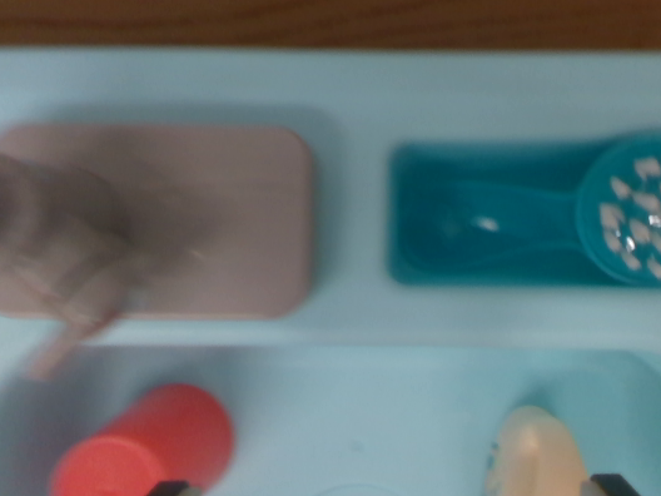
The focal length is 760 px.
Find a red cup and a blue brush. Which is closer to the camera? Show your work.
Red cup: pixel (173, 436), depth: about 22.6 cm
Blue brush: pixel (652, 213), depth: about 19.4 cm
Depths: 19.4 < 22.6
Answer: blue brush
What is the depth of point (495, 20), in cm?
30.1
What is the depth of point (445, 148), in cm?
21.3
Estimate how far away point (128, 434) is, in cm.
21.4
